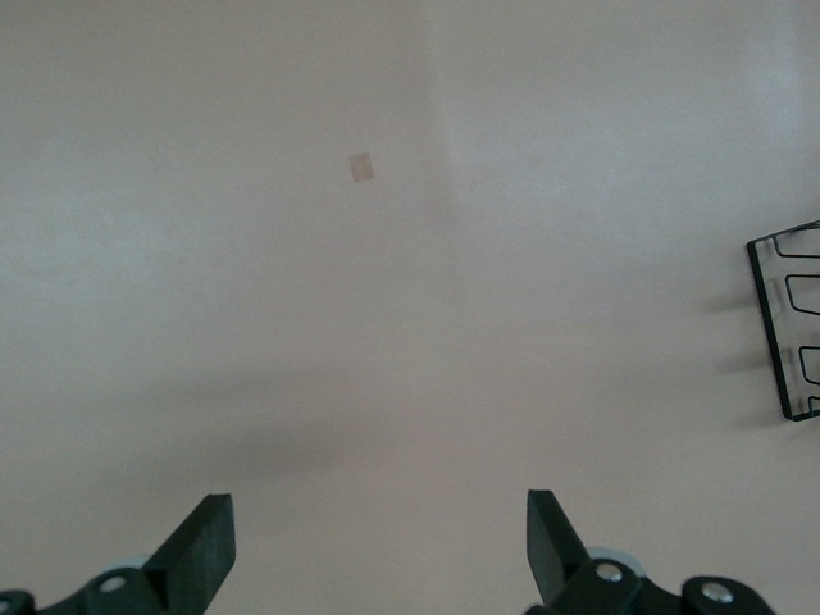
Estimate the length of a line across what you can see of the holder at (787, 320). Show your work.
Physical size ≈ 22.3 cm
Opposite edges: (783, 231), (783, 415)
Size in the image = 415 - 231 = 184 px
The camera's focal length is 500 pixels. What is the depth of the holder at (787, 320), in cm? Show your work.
Depth = focal length × physical size / size in the image = 500 × 22.3 / 184 = 60.6 cm
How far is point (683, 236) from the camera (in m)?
0.58
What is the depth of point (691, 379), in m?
0.59
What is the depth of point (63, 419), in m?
0.59
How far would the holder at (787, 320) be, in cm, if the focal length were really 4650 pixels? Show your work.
Depth = focal length × physical size / size in the image = 4650 × 22.3 / 184 = 563.6 cm
